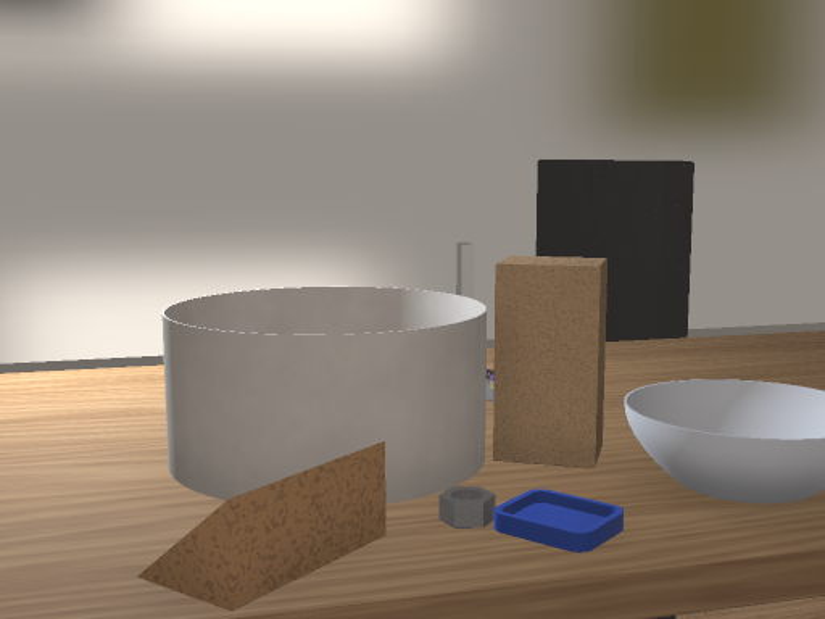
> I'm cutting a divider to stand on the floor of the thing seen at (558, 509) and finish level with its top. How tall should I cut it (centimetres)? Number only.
0.8
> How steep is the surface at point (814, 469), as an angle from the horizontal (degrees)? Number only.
58
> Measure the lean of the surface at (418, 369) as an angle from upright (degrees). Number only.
0
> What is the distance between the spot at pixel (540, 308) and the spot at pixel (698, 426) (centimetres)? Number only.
16.7
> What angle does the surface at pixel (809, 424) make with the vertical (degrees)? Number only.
34
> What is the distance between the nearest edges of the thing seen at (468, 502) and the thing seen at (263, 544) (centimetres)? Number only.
4.3
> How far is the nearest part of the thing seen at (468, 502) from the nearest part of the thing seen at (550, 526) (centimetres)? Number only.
0.5
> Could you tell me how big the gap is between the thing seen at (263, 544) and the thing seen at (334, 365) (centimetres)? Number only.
0.5
